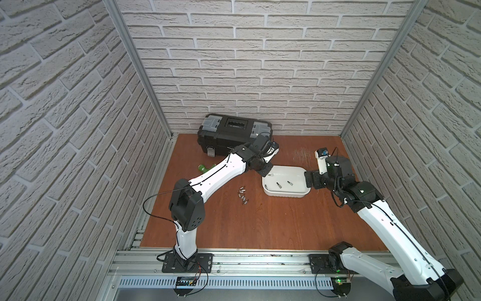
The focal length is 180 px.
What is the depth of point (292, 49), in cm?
84.8
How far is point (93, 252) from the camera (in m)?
0.655
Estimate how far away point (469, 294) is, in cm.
55.4
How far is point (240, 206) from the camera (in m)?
0.916
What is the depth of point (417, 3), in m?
0.691
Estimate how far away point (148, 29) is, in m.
0.786
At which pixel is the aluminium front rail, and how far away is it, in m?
(241, 270), 0.741 m
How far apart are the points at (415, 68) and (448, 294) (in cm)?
76.4
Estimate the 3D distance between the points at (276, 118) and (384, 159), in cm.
61.4
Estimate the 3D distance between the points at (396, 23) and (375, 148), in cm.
55.8
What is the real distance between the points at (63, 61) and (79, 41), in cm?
10.0
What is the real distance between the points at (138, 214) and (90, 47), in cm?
74.4
